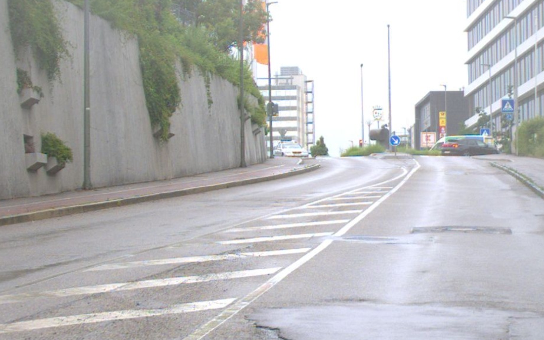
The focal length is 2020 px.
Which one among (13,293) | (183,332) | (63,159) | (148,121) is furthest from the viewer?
(148,121)

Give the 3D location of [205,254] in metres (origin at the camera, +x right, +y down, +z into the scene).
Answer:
(-0.79, 1.01, 24.22)

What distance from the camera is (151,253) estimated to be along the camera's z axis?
79.4 feet

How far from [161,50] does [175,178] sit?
7131 mm

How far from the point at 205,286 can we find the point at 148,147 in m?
35.3

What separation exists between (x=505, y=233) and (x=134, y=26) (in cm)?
2674

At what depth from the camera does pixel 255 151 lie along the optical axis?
7758 cm

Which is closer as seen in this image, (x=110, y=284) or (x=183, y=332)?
(x=183, y=332)

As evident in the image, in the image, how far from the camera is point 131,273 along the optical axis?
21595mm

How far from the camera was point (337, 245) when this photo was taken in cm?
2589

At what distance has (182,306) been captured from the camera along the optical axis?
1713 cm

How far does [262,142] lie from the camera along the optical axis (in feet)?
252

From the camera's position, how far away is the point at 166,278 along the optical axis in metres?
20.2

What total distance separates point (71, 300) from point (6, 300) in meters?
0.69

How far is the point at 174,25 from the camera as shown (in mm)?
59117

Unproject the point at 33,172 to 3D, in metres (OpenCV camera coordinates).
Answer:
(-5.03, 0.05, 42.95)

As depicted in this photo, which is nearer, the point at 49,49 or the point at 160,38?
the point at 49,49

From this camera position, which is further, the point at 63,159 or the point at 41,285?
the point at 63,159

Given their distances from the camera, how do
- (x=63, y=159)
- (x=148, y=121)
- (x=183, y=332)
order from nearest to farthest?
(x=183, y=332) < (x=63, y=159) < (x=148, y=121)

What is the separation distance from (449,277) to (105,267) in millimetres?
4017

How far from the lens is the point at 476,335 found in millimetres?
14632

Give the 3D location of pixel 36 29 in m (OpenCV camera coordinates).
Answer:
(-5.10, -3.03, 44.09)

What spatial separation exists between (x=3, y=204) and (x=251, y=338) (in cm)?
2212
